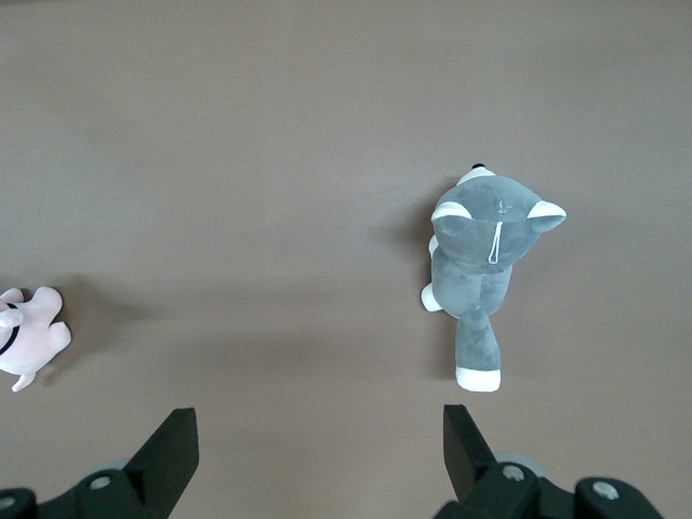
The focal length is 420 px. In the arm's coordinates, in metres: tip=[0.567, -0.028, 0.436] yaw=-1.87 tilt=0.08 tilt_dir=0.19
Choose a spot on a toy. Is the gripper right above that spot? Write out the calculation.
Toy: pixel (489, 218)
Going straight down, the gripper lands at: (350, 288)
Error right in the image ~ 0.151 m
Error up in the image ~ 0.090 m
Image right, in the arm's axes = (cos(yaw), sin(yaw)) = (cos(-1.87), sin(-1.87)) = (-0.295, -0.956)
Image up, in the arm's axes = (-sin(yaw), cos(yaw)) = (0.956, -0.295)
Move = error right * image right + error up * image up = 0.151 * (-0.295, -0.956) + 0.090 * (0.956, -0.295) = (0.041, -0.171) m
New position = tip + move = (0.567, -0.028) + (0.041, -0.171) = (0.608, -0.199) m
Distance to move = sqrt(0.041**2 + (-0.171)**2) = 0.176 m
Lined up (within 0.02 m)? 0.176 >= 0.02, so no
